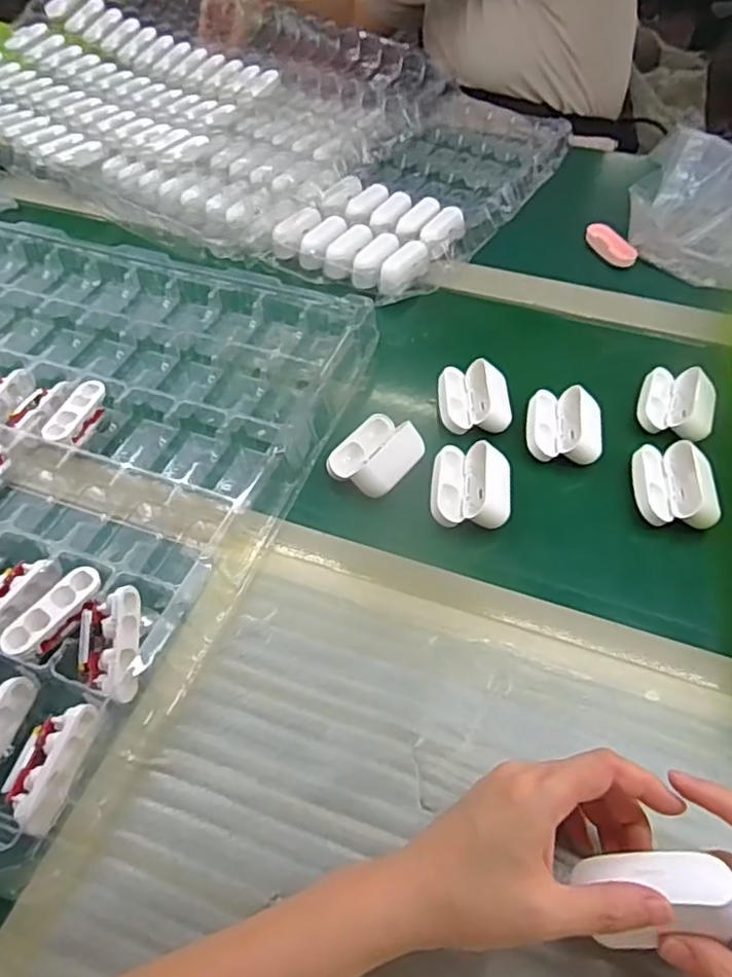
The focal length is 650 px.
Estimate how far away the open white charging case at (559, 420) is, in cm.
49.1
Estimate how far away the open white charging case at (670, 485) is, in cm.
45.7
